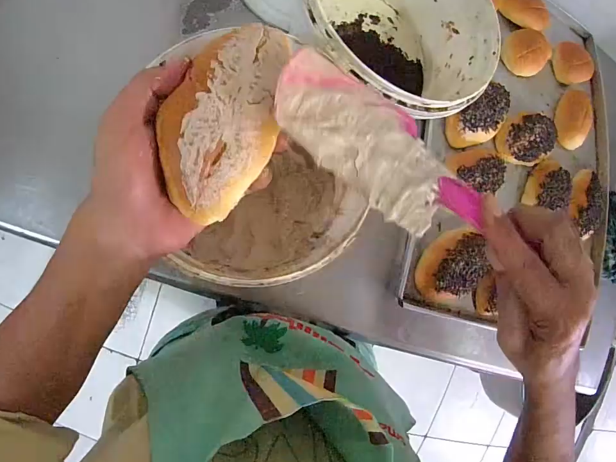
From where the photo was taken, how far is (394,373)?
1.358 m

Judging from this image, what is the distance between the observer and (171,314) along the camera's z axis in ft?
4.291

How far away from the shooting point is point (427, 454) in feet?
4.756

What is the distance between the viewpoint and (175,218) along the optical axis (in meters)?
0.232

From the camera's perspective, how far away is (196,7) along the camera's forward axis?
468 millimetres

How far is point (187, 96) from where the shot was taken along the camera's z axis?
0.207m

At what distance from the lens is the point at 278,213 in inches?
16.39

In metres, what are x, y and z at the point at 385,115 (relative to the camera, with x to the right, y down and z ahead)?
(0.046, -0.064, 0.216)

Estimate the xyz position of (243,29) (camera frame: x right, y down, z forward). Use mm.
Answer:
(-33, -127, 225)

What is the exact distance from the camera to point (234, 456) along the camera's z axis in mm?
223

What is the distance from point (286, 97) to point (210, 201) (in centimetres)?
7.3

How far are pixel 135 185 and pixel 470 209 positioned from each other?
19.9 cm

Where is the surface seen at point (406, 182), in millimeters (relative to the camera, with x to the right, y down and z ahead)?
(56, -27, 216)

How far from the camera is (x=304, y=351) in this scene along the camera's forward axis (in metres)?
0.348
